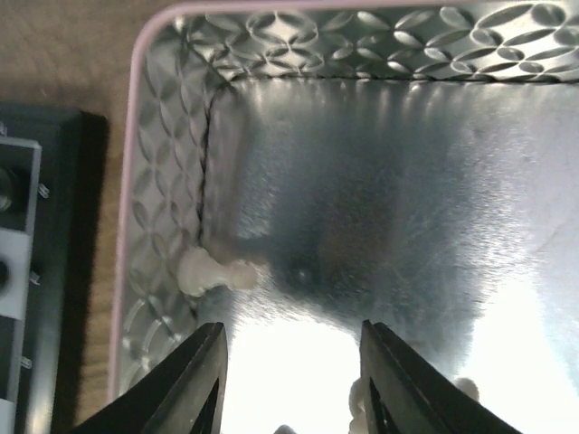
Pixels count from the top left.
[request] Along the gripper's pointing direction, would the white pawn @ (200,273) lie beyond a 0.01 meters advance?
[reply] Yes.
[request] If the jaws kept going straight ahead, would they pass within 0.02 meters of the white pawn @ (200,273)?
[reply] No.
